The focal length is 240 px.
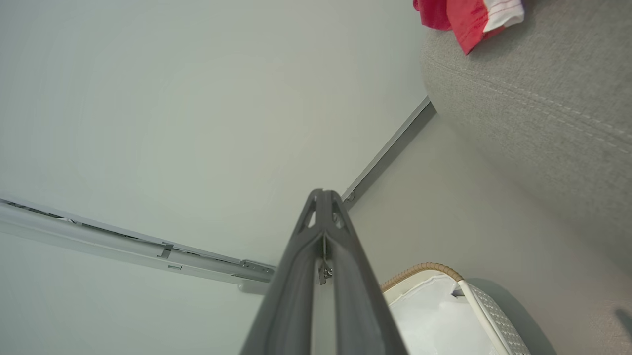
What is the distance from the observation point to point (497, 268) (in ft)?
1.389

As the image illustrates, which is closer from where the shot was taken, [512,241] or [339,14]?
[512,241]

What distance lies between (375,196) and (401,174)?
11.1 cm

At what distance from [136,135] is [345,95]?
0.518m

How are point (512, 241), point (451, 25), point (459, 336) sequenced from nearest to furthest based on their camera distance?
point (451, 25) < point (459, 336) < point (512, 241)

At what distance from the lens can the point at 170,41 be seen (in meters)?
0.480

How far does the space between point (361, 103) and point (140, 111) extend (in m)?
0.528

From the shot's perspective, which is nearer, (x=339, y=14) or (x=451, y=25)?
(x=451, y=25)

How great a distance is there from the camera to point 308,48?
1.754ft

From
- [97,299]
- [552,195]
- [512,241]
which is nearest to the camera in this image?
[552,195]

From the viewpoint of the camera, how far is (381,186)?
2.536 ft

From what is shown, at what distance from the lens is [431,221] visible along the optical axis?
22.57 inches

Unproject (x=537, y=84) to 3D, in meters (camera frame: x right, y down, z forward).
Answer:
(0.163, -0.068, 0.171)

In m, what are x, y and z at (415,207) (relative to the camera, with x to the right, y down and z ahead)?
(0.259, 0.079, 0.626)

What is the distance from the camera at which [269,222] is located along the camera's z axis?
2.657 feet

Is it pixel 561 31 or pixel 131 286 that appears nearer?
pixel 561 31

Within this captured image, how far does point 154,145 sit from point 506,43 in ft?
2.264

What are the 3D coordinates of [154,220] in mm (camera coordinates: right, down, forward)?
(-494, 131, 728)

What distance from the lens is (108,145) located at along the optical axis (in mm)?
570

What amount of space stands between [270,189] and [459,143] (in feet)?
1.723

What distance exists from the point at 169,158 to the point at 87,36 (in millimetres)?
295

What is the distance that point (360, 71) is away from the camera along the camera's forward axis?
1.901 feet

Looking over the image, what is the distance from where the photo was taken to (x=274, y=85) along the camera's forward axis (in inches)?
22.38
